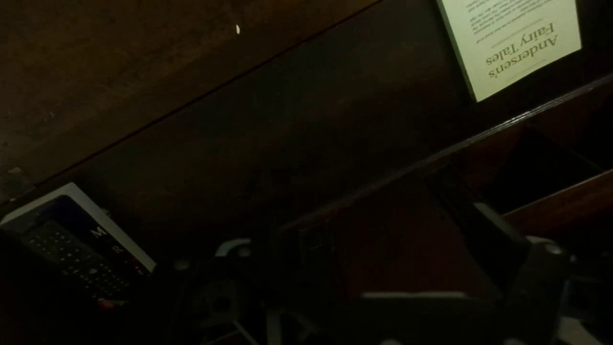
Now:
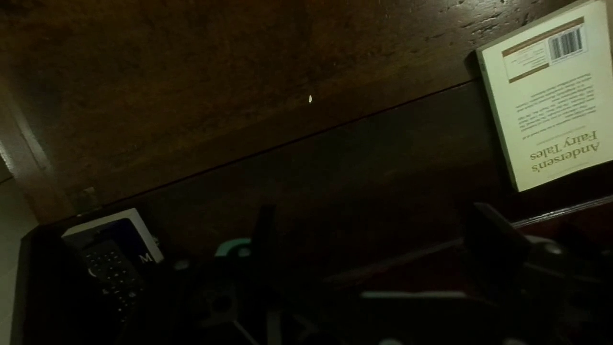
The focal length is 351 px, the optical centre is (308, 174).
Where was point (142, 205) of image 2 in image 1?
[80, 178]
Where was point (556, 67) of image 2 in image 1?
out of view
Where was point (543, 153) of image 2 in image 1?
[499, 56]
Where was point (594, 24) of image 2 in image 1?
out of view
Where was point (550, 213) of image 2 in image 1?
[511, 120]
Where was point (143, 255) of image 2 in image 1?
[95, 229]
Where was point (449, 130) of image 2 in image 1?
[398, 44]
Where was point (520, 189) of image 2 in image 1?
[478, 99]
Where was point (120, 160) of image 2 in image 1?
[39, 132]
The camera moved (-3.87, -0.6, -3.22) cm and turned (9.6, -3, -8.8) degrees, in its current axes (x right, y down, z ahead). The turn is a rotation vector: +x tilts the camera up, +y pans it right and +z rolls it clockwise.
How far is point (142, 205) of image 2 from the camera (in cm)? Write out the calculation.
Same point in image 1: (80, 178)
Lens distortion: small
Without the rotation = (80, 178) rotated by (-9.6, 3, 8.8) degrees = (101, 203)
Shift in x = 101 − 142 = -41 px
Pixels from centre = 101 − 308 = -207 px
Depth = (focal length × move right − pixels from centre × move ahead) / shift = (351 × (-3.87) − (-207) × (-3.22)) / (-41) = (-1358.37 − 666.54) / (-41) = -2024.91 / (-41) = 49.4 cm
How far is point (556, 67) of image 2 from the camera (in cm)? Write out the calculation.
Same point in image 1: out of view, so can't triangulate
Depth ≈ 40.6 cm
